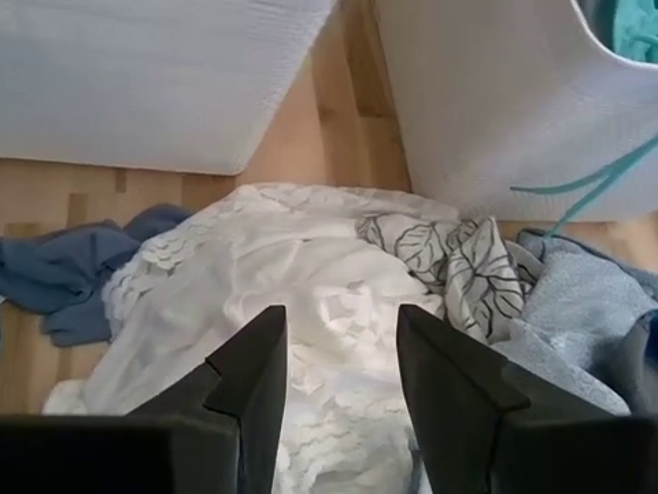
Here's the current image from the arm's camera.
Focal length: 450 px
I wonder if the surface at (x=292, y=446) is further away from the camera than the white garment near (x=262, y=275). No.
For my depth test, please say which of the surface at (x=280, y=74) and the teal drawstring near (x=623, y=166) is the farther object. The teal drawstring near (x=623, y=166).
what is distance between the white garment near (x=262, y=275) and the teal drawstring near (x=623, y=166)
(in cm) 27.2 centimeters.
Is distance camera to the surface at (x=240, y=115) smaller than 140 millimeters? No.
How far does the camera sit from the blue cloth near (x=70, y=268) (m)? 0.301 meters.
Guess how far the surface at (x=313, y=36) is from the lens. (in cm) 24.1 centimeters.
